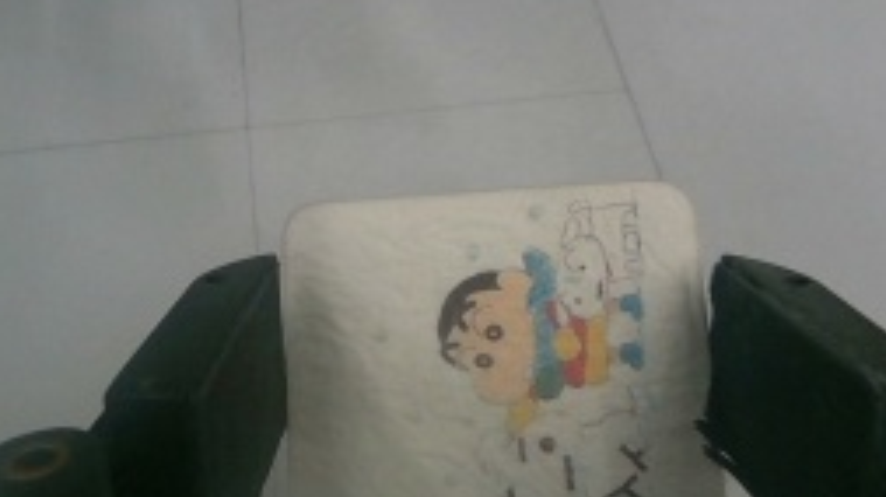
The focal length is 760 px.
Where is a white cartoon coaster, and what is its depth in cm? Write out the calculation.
Pixel: (509, 488)
Edges: (294, 422), (706, 395)
Apparent span = sqrt((706 - 294)**2 + (422 - 395)**2) = 413 px
Physical span ~ 4.7 cm
Distance from the camera = focal length * physical span / apparent span = 760 * 4.7 / 413 = 8.6 cm
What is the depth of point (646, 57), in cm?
19.1
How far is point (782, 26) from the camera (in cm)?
19.8
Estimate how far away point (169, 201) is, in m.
0.165
